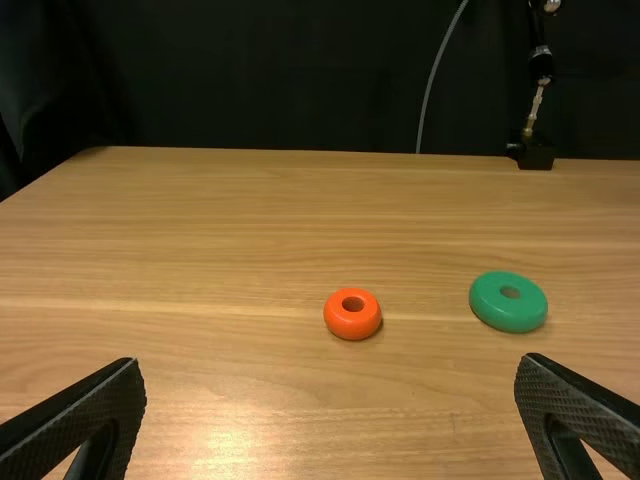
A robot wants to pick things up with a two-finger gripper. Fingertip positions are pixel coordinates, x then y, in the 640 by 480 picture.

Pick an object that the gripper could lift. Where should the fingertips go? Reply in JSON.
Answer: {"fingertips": [[456, 289], [558, 326]]}

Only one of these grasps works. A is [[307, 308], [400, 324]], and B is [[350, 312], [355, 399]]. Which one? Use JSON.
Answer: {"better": "A", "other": "finger_hits_object"}

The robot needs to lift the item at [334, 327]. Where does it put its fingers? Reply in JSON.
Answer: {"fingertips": [[310, 317], [393, 324]]}

